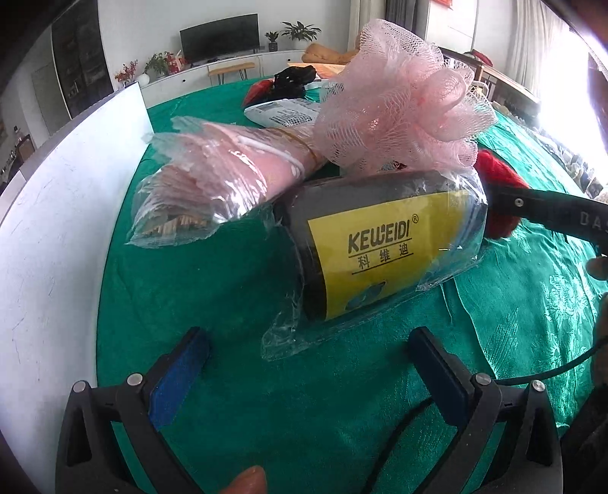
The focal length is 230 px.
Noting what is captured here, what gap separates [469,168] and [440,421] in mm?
139

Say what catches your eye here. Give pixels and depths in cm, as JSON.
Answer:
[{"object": "yellow-labelled roll", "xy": [380, 243], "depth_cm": 8.9}]

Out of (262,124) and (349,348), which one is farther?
(262,124)

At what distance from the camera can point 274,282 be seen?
0.139m

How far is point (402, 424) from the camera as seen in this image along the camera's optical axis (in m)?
0.092

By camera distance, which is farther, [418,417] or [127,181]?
[127,181]

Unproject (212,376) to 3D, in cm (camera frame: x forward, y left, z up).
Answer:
(10.8, 5.1, -6.2)

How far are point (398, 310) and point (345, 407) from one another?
63mm

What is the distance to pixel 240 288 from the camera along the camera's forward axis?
138 mm

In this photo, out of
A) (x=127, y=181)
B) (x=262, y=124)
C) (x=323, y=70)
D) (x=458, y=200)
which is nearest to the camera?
(x=458, y=200)

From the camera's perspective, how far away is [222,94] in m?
0.379

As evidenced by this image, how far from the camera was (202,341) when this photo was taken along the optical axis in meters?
0.103

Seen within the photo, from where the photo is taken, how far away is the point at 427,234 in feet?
0.306

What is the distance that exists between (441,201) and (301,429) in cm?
12.7

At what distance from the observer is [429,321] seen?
0.124 m

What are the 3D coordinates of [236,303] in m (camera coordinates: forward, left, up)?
(0.132, 0.042, -0.025)

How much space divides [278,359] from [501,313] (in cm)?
15.5

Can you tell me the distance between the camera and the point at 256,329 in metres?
0.123
